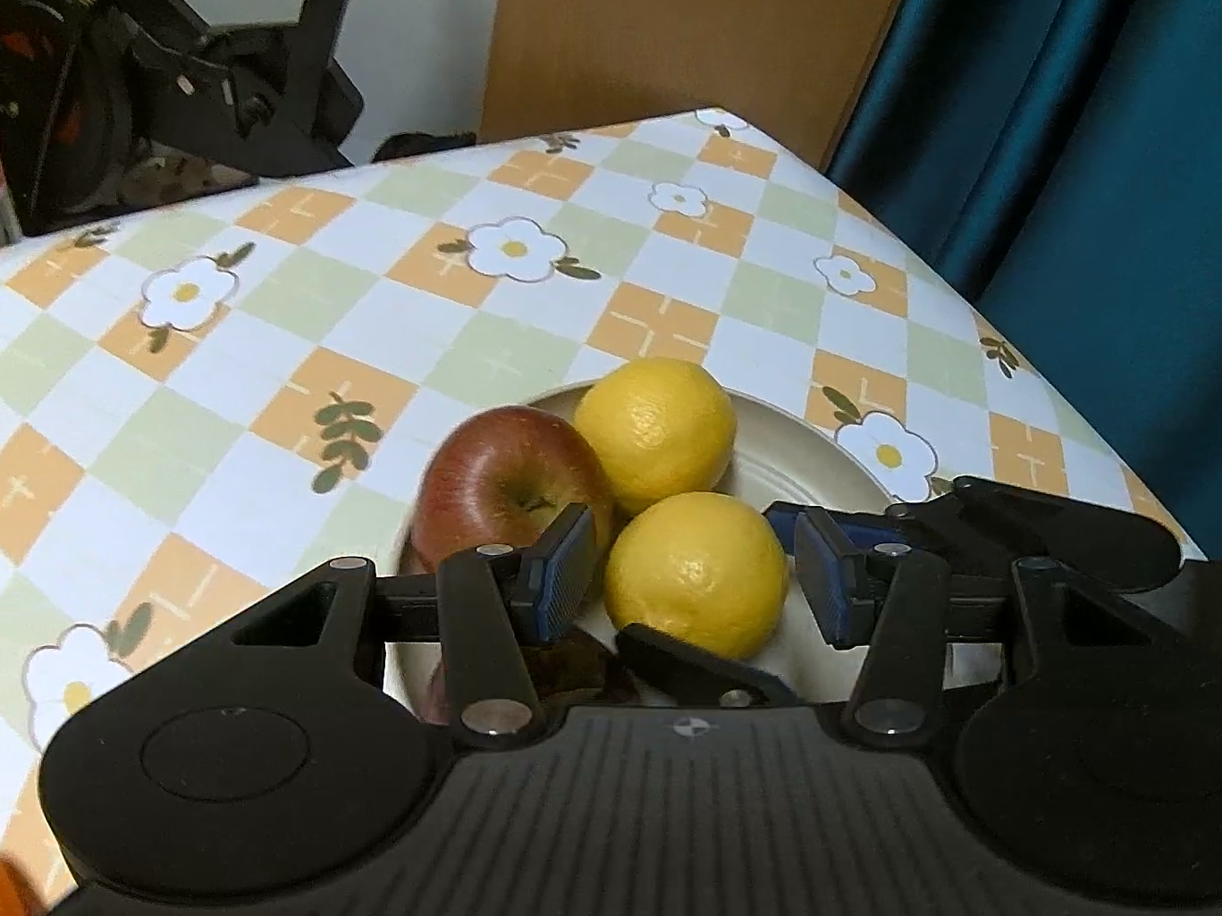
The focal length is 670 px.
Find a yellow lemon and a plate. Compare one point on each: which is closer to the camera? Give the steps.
Yellow lemon: pixel (698, 567), depth ≈ 18.5 cm
Plate: pixel (783, 458), depth ≈ 28.2 cm
Comparison: 18.5 < 28.2
Closer: yellow lemon
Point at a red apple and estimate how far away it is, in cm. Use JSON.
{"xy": [505, 474], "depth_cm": 18.6}
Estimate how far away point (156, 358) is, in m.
0.23
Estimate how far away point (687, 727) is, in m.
0.06
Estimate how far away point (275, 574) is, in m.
0.20
